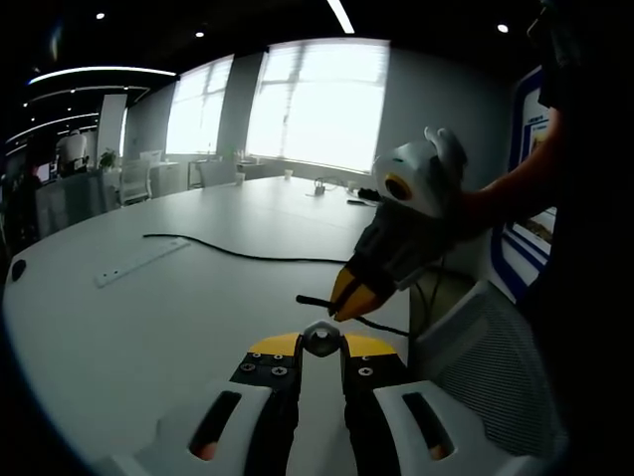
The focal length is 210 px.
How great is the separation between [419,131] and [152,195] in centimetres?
381.8

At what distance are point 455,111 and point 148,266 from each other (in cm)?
262.1

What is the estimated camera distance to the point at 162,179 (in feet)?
8.81

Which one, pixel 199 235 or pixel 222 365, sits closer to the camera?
pixel 222 365

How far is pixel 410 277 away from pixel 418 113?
2337mm

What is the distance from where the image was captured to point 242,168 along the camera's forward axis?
8.428 feet

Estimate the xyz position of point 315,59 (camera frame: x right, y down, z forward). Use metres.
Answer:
(-0.046, -2.412, 2.087)

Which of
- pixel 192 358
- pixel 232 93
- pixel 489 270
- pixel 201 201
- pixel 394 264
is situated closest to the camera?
pixel 394 264

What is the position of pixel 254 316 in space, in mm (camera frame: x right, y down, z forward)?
(-105, 130, 324)

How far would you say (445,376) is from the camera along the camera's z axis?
7.82 inches

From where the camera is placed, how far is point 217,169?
1.37 metres

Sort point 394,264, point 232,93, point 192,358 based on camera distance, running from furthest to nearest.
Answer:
point 232,93 > point 192,358 > point 394,264

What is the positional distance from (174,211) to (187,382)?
2.434ft

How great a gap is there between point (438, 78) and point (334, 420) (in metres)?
2.73

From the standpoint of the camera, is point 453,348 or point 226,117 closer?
point 453,348

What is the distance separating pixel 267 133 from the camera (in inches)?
106.60

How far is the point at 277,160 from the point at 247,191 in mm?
1675

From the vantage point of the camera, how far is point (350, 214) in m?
1.03

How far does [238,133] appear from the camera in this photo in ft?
9.38

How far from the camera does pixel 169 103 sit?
3.23m

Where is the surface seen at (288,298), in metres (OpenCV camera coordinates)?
(-0.055, 0.113, 0.384)

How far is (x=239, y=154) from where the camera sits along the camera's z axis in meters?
2.86

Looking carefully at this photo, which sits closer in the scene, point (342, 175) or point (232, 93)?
point (342, 175)
